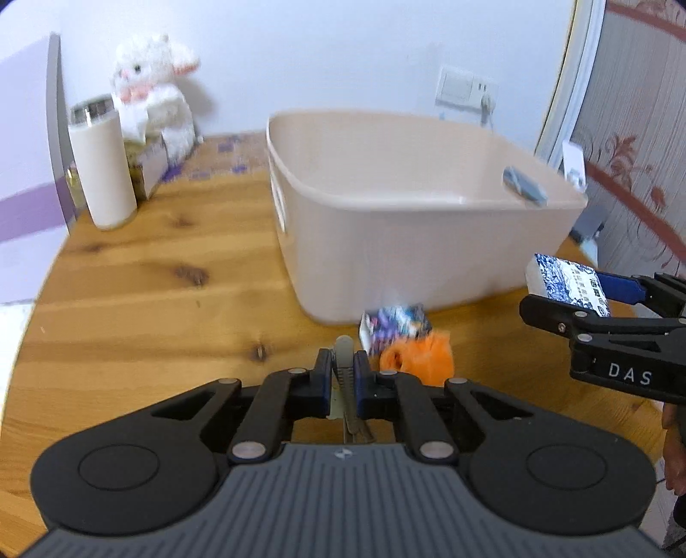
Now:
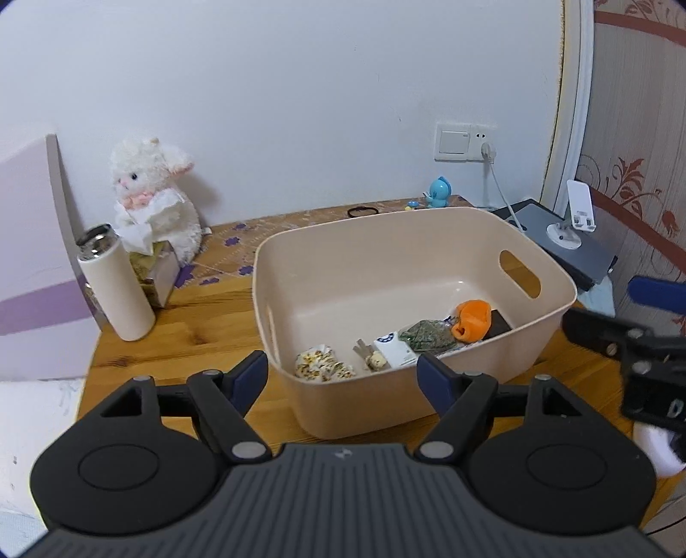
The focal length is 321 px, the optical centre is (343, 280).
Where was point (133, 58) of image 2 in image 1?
out of view
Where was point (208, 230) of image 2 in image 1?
[200, 138]
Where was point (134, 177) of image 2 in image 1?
[137, 69]
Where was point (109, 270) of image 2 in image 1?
[100, 139]
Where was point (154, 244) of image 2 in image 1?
[147, 135]
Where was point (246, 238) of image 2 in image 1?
[240, 145]
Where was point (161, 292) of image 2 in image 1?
[147, 182]
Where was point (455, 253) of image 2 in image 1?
[459, 168]
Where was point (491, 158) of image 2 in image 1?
[490, 108]
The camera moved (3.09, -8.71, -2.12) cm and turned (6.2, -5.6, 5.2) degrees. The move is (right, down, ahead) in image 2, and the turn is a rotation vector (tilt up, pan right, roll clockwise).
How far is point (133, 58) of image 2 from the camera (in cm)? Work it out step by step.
Match in image 1: out of view, so can't triangulate
Estimated depth ≈ 36.2 cm
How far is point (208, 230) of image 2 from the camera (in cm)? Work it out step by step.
Match in image 1: (200, 138)
Lens distortion: too large to triangulate
Estimated depth ≈ 59.1 cm
